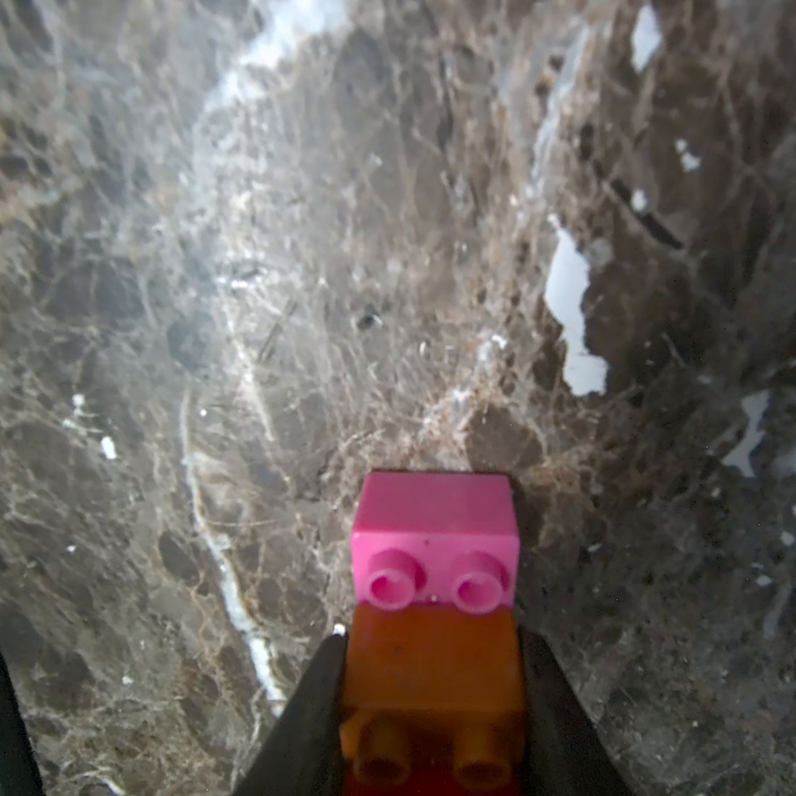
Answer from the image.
**Question:** Where along the depth axis is the orange brick at 429,654, counting from the camera? Round it.
**Answer:** roughly 8 centimetres

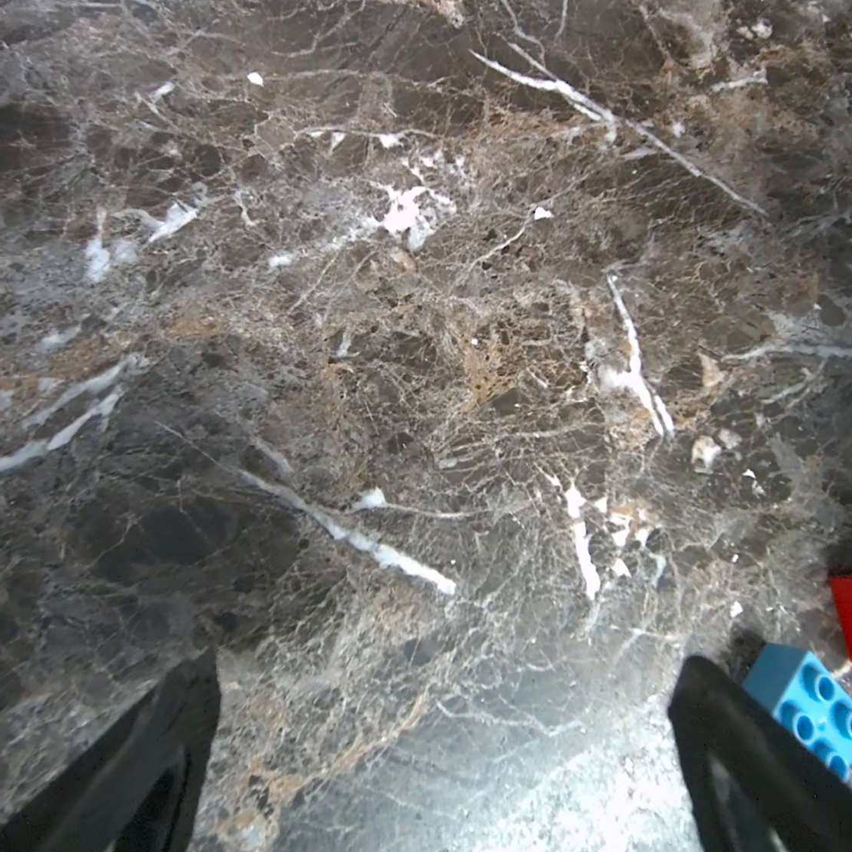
**Question:** Where along the depth axis is the blue brick, counting from the camera? Round it.
**Answer:** roughly 18 centimetres

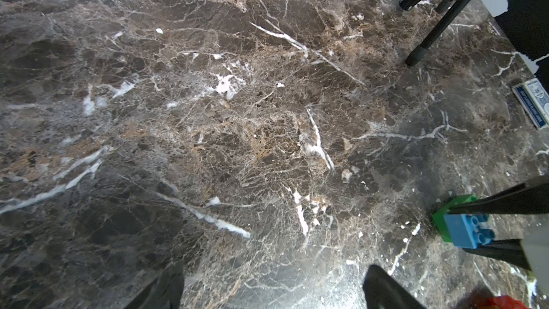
**Question:** Where along the depth axis is the green brick at 439,223, counting from the camera? Round it.
**Answer:** roughly 24 centimetres

